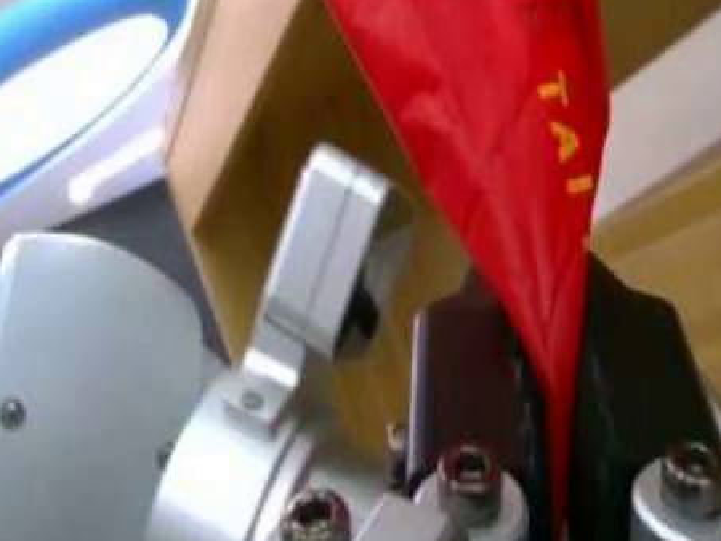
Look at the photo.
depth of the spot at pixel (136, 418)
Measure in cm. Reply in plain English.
Looking through the camera, the spot at pixel (136, 418) is about 23.3 cm away.
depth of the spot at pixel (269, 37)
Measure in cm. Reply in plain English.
Looking through the camera, the spot at pixel (269, 37) is about 57.6 cm away.
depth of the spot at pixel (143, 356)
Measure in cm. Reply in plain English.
Looking through the camera, the spot at pixel (143, 356) is about 23.8 cm away.
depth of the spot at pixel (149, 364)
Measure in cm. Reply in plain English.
Looking through the camera, the spot at pixel (149, 364) is about 23.8 cm away.
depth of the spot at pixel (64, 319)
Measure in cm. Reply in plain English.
Looking through the camera, the spot at pixel (64, 319) is about 23.4 cm away.
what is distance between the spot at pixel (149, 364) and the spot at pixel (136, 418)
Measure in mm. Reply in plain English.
Going straight from the spot at pixel (149, 364) to the spot at pixel (136, 418) covers 13 mm.
